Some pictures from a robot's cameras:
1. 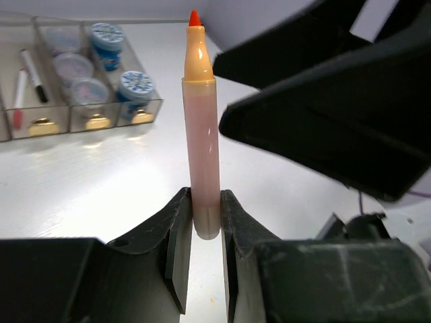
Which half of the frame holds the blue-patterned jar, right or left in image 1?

Left.

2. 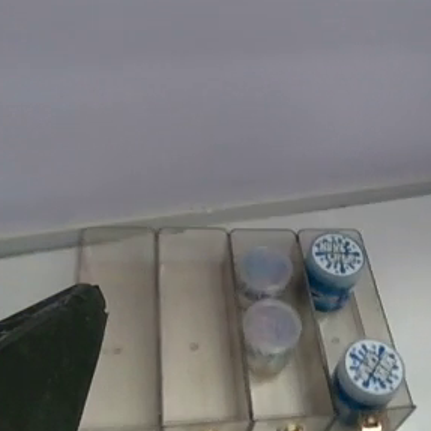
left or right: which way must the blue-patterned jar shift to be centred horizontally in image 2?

Left.

